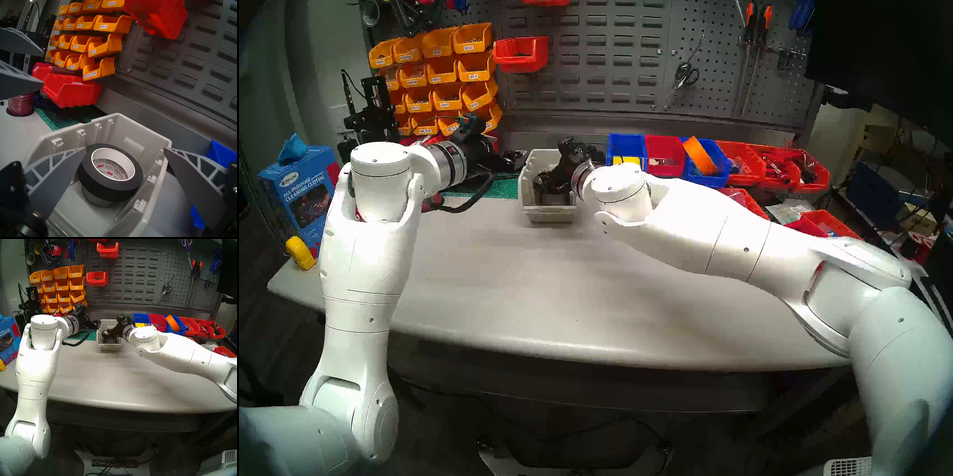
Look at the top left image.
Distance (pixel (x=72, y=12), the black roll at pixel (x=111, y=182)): 23 in
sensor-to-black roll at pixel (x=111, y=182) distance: 6 in
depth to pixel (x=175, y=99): 12 in
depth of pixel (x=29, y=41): 5 in
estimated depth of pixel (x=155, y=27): 9 in
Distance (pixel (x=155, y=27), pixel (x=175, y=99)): 7 in
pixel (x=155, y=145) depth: 10 in
